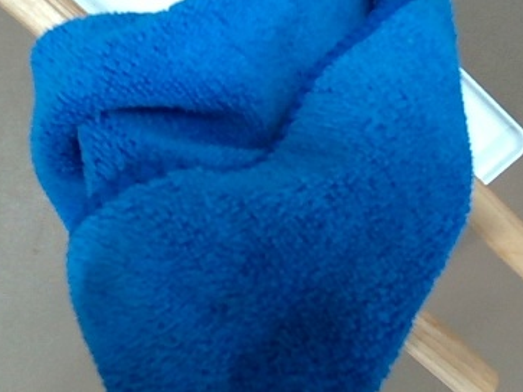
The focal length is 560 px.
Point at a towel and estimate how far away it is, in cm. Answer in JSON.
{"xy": [257, 260], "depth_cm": 10.7}
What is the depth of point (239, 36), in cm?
11.5
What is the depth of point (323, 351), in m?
0.108
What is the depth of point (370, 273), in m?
0.110
